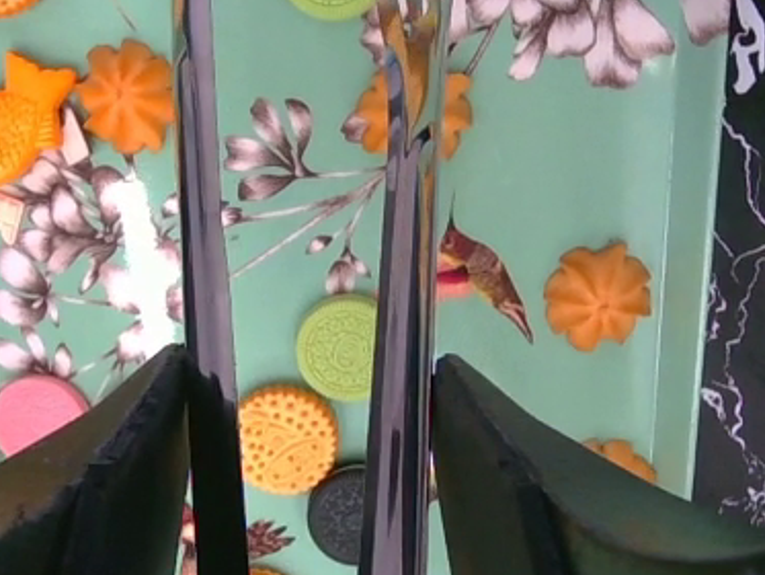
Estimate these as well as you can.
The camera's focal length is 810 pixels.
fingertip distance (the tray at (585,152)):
20 centimetres
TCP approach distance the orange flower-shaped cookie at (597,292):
11 centimetres
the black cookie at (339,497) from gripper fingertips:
21 centimetres
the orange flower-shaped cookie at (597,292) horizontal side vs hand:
right
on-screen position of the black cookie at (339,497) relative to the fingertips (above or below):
below
